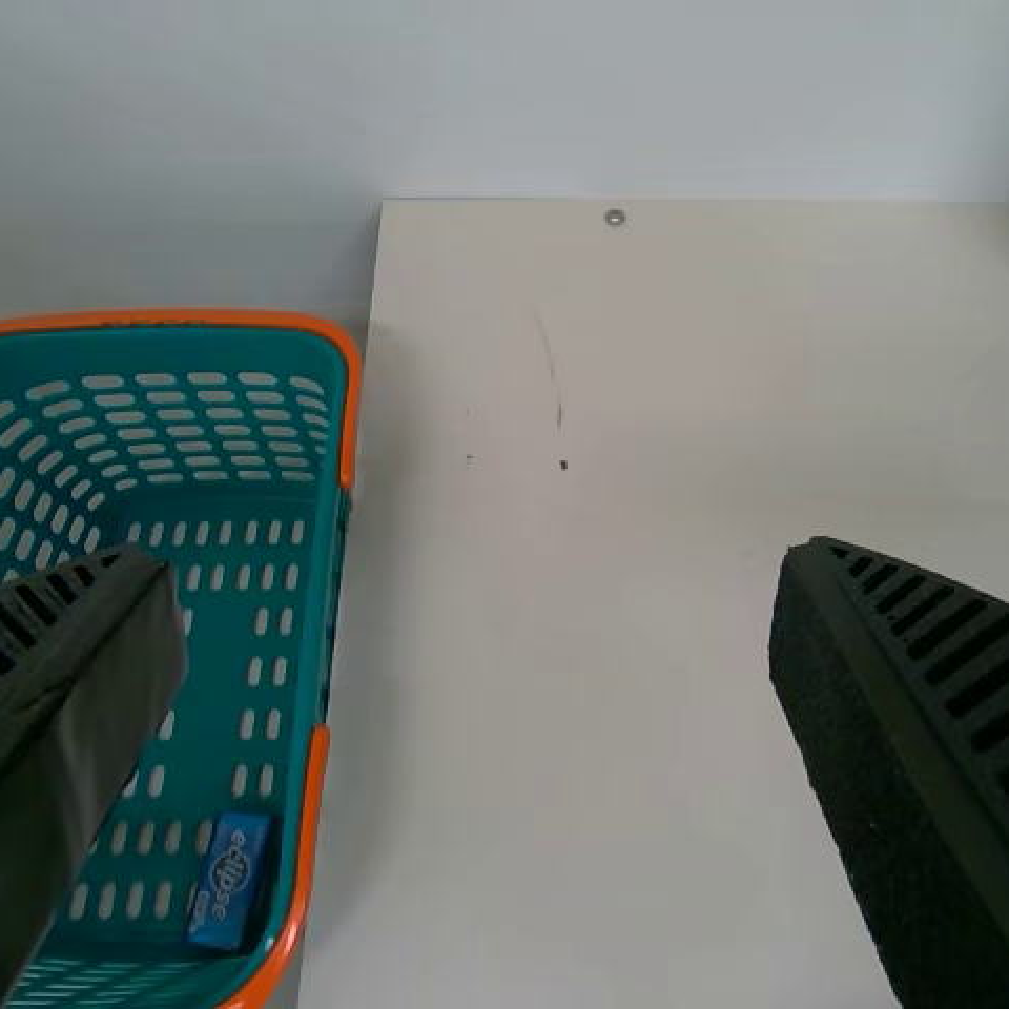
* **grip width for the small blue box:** 3.8 cm
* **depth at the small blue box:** 50.0 cm
